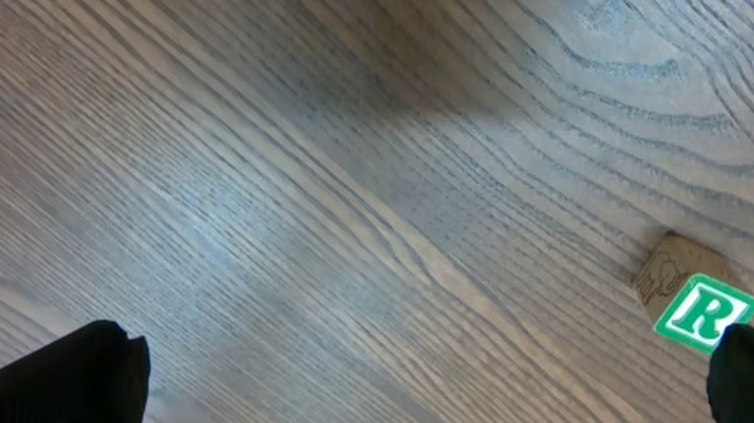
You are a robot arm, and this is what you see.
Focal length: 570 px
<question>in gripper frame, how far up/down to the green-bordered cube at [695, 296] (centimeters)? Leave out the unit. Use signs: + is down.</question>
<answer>7.0</answer>
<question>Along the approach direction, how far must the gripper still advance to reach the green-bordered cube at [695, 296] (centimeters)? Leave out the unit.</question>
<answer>9.8</answer>
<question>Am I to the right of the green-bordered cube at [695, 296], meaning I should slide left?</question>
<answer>No.</answer>
